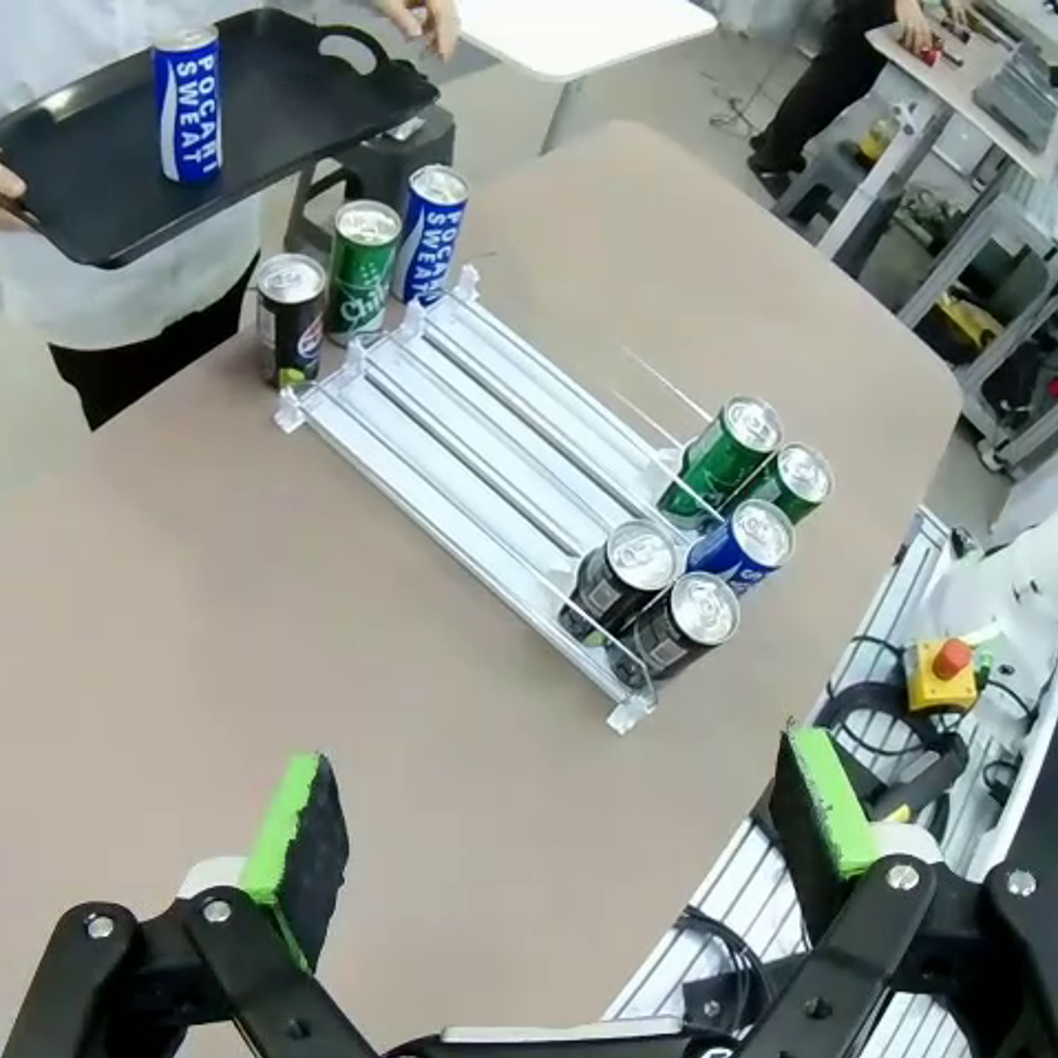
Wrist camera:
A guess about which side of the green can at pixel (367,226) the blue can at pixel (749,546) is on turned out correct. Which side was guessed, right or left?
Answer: Right
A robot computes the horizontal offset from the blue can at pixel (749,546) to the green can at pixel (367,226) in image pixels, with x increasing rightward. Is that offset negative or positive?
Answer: Negative
